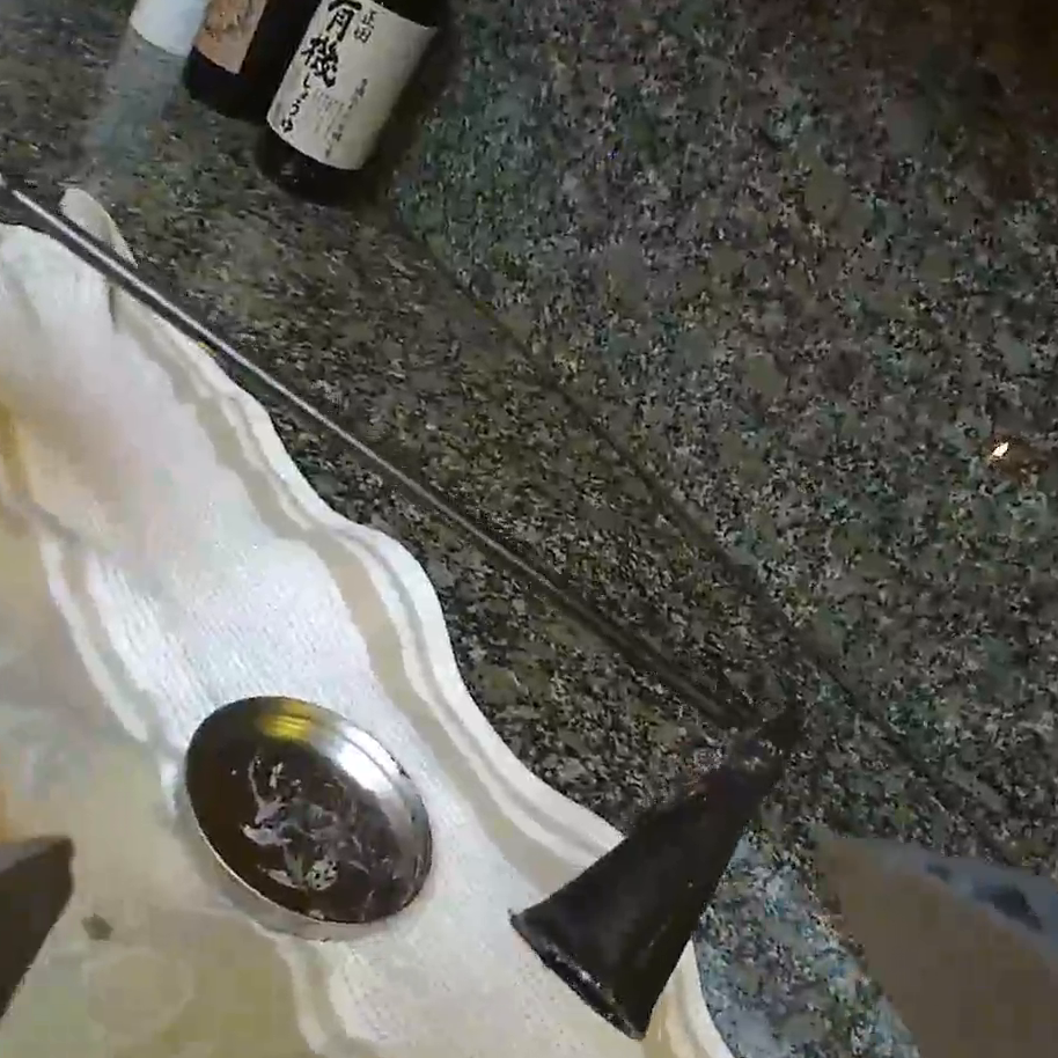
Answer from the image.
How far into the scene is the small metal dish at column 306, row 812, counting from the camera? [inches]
13.5 inches
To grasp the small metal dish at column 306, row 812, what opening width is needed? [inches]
3.3 inches
